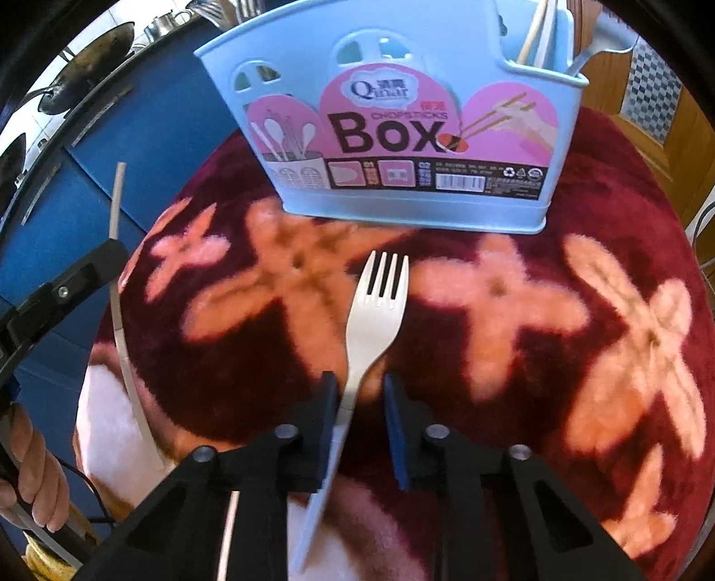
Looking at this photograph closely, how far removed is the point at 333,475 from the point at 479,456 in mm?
68

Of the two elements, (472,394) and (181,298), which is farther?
(181,298)

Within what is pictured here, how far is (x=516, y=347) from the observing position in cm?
11.3

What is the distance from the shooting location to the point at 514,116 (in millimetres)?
90

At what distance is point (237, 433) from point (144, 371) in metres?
0.10

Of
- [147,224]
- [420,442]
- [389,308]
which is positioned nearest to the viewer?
[420,442]

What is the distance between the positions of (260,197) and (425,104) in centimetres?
16.3

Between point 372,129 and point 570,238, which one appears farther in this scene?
point 570,238

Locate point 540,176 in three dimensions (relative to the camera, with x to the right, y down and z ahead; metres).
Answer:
(0.096, -0.063, 0.114)

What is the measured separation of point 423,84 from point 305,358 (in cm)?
13.9

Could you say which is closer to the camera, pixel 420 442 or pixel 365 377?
pixel 420 442

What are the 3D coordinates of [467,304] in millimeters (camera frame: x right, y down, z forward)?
(54, 6, 130)

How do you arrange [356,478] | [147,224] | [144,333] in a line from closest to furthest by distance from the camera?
[356,478], [144,333], [147,224]

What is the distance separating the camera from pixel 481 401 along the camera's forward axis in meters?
0.10

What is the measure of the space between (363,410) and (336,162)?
12.8cm

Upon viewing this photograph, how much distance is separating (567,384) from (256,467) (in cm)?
13.3

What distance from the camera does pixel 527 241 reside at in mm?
147

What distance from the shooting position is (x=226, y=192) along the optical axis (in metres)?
0.24

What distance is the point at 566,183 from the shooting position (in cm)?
16.4

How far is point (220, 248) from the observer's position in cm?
19.4

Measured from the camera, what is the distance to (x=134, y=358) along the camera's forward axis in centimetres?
15.8

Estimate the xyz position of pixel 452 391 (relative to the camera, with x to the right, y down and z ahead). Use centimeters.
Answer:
(4.2, 4.4, 11.1)

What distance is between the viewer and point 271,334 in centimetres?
14.5
